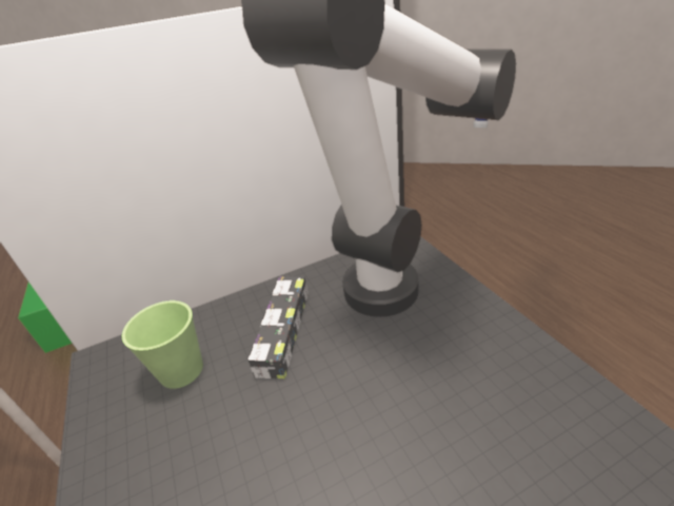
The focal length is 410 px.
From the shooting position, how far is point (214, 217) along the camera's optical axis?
71.2cm

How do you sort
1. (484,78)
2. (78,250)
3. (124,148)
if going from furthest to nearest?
(78,250) > (124,148) > (484,78)

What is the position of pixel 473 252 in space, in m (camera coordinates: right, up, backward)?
(0.659, 0.003, -1.963)

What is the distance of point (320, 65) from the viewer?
399 mm

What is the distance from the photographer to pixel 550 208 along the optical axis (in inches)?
86.76

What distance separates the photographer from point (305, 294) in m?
0.698

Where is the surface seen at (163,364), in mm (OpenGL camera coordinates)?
(-229, -147, -537)

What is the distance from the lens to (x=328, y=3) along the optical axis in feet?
1.107

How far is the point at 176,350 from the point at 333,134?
34.2cm

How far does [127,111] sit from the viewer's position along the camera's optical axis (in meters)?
0.578

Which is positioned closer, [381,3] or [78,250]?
[381,3]

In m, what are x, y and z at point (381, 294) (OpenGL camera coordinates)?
(0.070, -0.065, -0.638)

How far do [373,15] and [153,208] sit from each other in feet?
1.493

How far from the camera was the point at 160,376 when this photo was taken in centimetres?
55.8

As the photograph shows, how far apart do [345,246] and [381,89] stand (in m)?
0.316

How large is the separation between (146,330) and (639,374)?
4.906 feet

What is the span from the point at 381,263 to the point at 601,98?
243.4cm

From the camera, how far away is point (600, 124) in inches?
94.59

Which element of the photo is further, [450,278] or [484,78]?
[450,278]

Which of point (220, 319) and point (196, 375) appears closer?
point (196, 375)

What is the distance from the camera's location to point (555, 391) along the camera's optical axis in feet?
1.661

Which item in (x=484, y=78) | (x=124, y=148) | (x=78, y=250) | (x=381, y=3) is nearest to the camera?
(x=381, y=3)

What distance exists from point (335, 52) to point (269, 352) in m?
0.385
